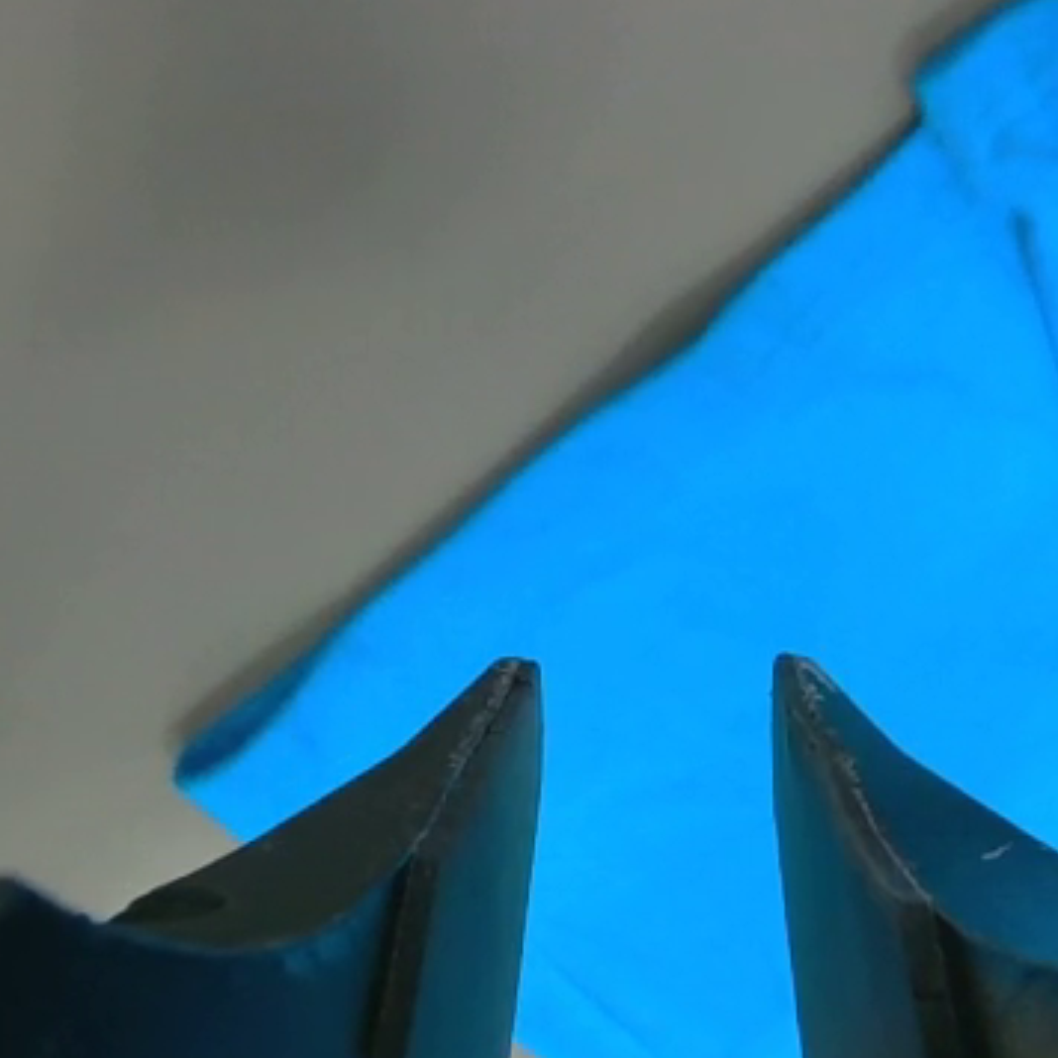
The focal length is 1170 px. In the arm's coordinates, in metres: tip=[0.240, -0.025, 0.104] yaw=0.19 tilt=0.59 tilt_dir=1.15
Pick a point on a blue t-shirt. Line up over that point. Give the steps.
Blue t-shirt: pixel (1017, 592)
Where the gripper would land: (489, 464)
Error right in the picture ≈ 0.127 m
Error up in the picture ≈ -0.048 m
Picture right, in the arm's axes = (cos(yaw), sin(yaw)) = (cos(0.19), sin(0.19)) = (0.982, 0.189)
Picture up, in the arm's axes = (-sin(yaw), cos(yaw)) = (-0.189, 0.982)
Move = error right × picture right + error up × picture up = 0.127 × (0.982, 0.189) + (-0.048) × (-0.189, 0.982) = (0.134, -0.023) m
Target = tip + move = (0.240, -0.025) + (0.134, -0.023) = (0.374, -0.048) m
Distance to move = √(0.134² + (-0.023)²) = 0.136 m
Lined up already (within 0.02 m)? 0.136 ≥ 0.02, so no
